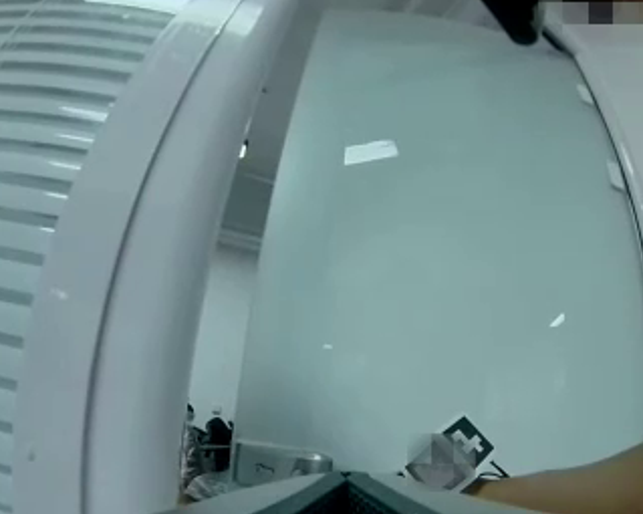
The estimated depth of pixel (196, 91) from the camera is 19.7 cm.
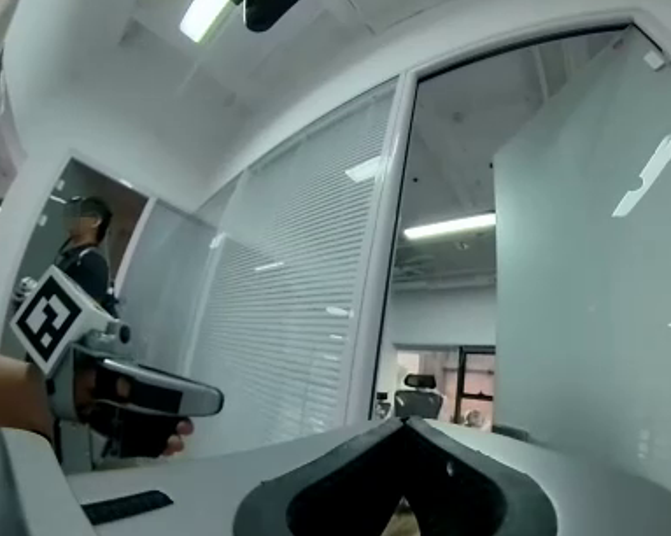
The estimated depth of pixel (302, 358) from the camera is 71.6 cm.
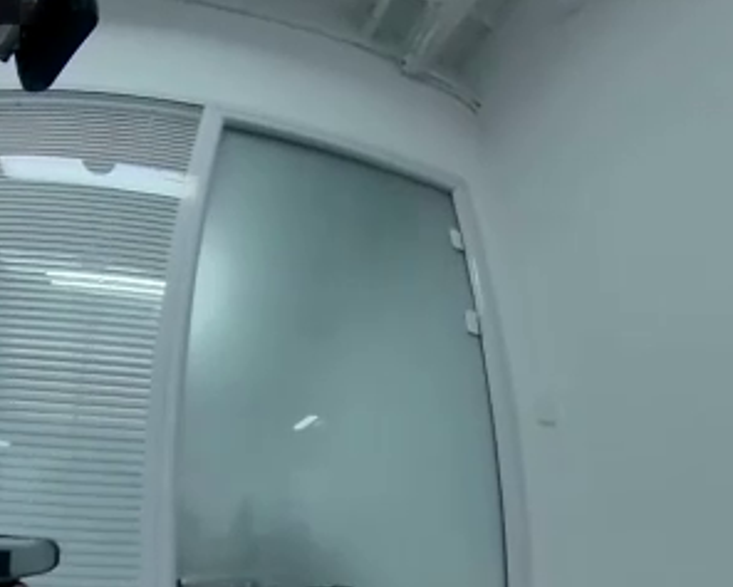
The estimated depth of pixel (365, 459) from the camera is 87.3 cm.
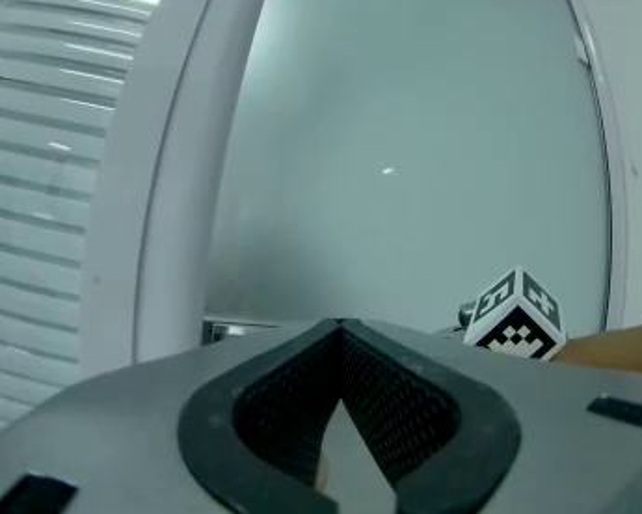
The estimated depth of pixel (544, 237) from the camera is 43.2 cm.
